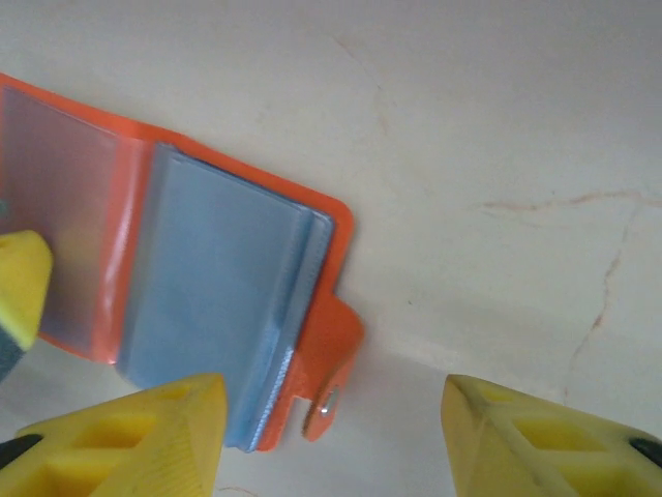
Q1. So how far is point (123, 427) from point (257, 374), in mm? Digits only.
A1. 70

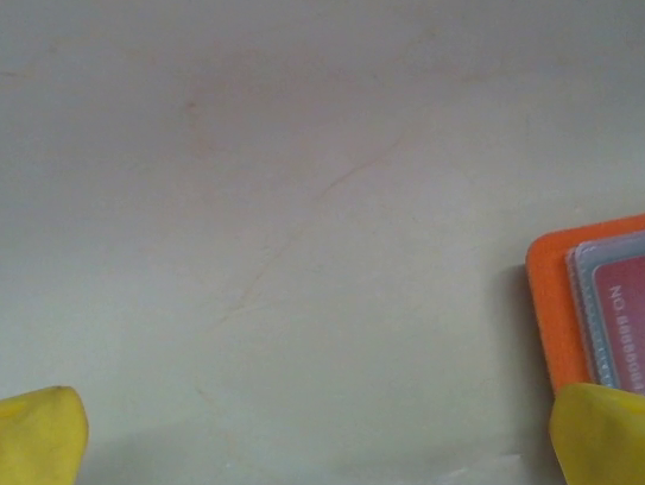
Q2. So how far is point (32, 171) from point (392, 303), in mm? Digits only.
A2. 106

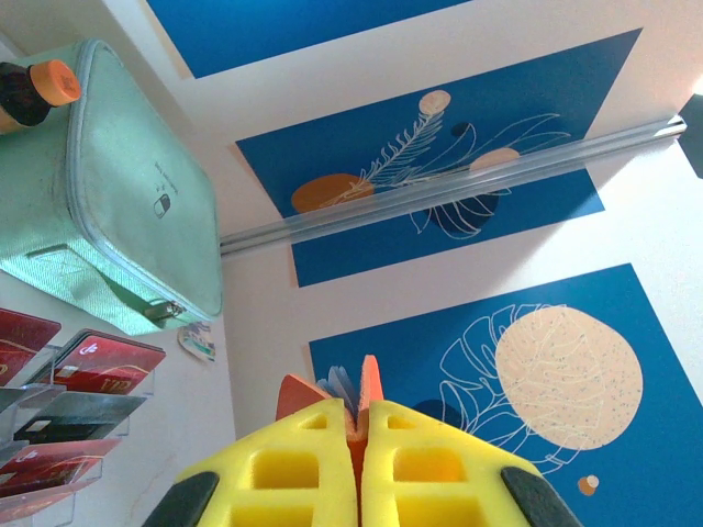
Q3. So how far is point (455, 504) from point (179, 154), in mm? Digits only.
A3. 527

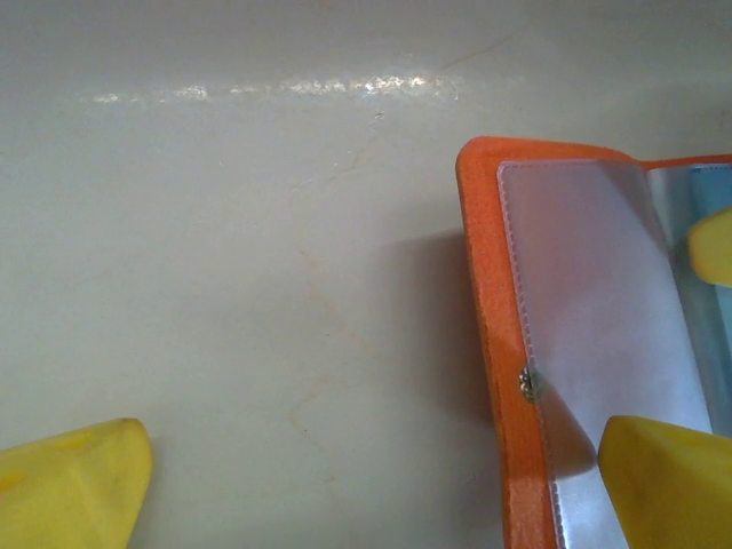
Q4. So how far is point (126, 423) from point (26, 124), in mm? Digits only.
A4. 72

